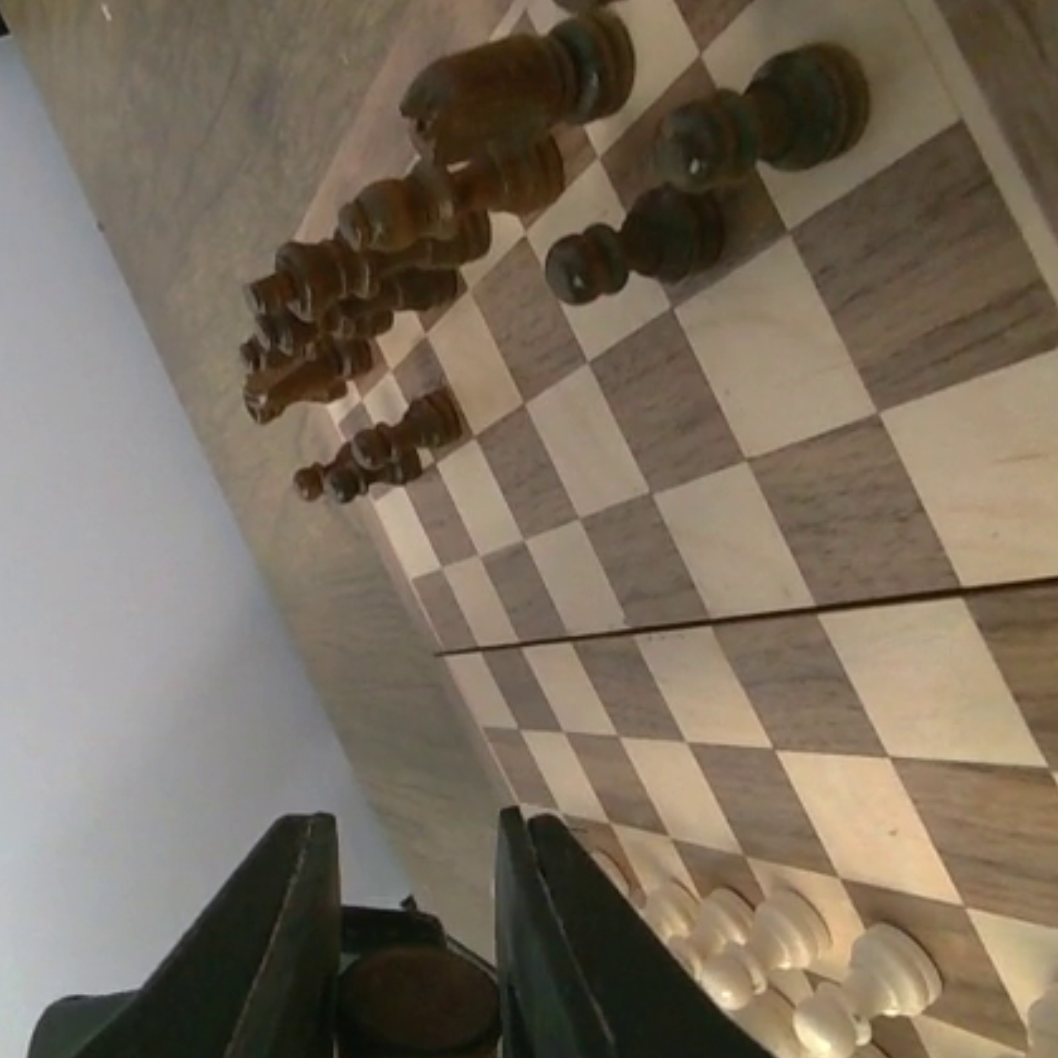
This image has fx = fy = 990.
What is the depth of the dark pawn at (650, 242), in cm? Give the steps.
Actual size ≈ 3.0 cm
Endpoints: (553, 295), (718, 206)
Size in pixels = √((718 − 553)² + (295 − 206)²) = 187 px
Distance from the camera = focal length × actual size ÷ size in pixels = 990 × 3.0 ÷ 187 = 15.9 cm
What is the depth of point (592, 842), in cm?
30.2
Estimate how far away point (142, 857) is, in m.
0.683
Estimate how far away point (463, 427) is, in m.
0.264
